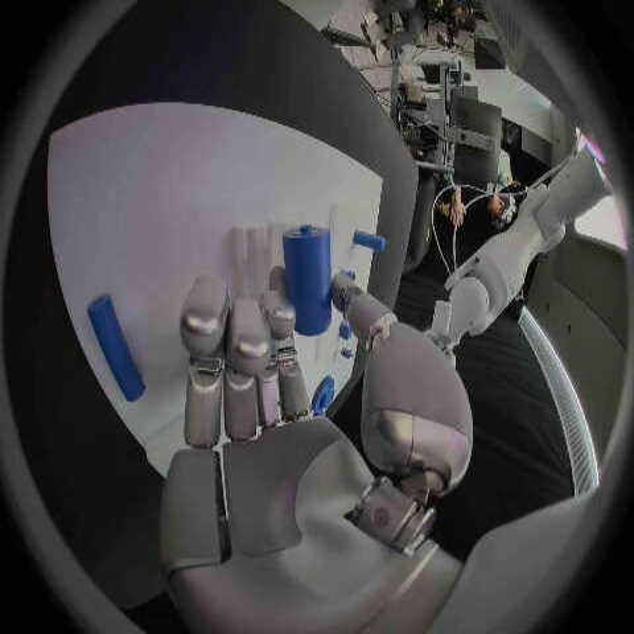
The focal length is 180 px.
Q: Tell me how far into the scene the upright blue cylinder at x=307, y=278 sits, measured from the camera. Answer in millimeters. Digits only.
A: 115
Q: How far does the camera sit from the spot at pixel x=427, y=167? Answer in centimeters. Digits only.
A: 85.5
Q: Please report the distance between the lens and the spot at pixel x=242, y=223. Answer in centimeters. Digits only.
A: 11.7
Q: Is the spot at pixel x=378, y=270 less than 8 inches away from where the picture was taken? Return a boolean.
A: False
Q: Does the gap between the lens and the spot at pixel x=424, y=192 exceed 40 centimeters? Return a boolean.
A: True
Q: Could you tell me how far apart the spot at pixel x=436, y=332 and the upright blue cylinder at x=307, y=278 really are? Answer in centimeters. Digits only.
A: 28.9
